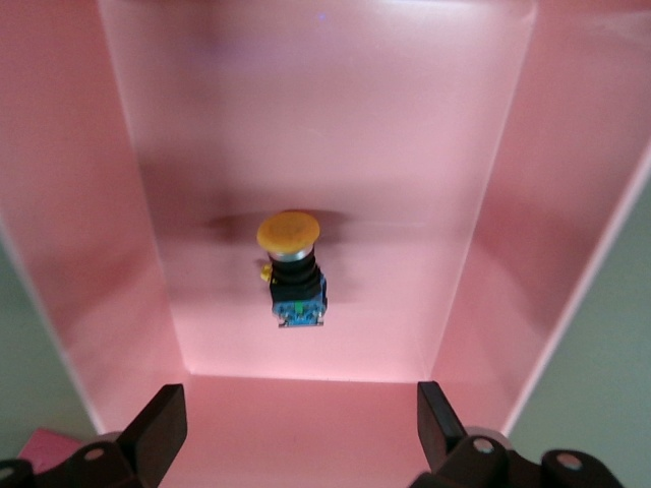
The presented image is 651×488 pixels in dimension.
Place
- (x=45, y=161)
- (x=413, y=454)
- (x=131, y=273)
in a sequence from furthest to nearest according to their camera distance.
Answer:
(x=413, y=454) > (x=131, y=273) > (x=45, y=161)

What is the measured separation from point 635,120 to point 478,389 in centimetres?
18.4

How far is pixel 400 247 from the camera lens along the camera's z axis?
0.896 feet

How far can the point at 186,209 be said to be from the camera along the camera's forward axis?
0.852 feet

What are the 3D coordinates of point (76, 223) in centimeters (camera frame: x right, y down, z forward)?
(-12.6, -1.1, 19.6)

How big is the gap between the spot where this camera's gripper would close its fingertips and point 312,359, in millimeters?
181

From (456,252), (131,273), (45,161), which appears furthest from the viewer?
(456,252)

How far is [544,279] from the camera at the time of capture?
189mm

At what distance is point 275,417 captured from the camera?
0.326m

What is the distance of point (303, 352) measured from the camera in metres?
0.335

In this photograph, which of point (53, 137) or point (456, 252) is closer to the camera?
point (53, 137)

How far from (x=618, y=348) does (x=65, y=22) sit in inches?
17.13

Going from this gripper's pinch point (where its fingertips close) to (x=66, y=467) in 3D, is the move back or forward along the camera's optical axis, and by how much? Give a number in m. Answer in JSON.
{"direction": "back", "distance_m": 0.064}

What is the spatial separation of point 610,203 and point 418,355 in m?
0.218

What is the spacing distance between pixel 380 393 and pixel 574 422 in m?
0.206

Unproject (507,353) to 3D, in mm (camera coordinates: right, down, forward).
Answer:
(102, 61, 223)

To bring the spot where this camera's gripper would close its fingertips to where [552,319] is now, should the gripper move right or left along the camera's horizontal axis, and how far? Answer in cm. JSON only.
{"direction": "right", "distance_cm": 11.6}

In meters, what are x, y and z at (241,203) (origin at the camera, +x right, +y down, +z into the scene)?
(-0.056, -0.027, 0.257)

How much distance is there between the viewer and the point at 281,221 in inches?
9.78

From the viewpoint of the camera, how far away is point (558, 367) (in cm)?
34.2

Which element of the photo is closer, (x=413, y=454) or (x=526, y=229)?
(x=526, y=229)

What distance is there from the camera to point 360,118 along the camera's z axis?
0.225 m

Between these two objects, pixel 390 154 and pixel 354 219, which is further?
pixel 354 219

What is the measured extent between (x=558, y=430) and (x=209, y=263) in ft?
1.249

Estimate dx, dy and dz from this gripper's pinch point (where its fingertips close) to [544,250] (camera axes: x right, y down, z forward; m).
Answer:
(0.115, -0.057, 0.025)

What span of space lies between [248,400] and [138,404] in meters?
0.093

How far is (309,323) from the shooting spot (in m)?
0.274
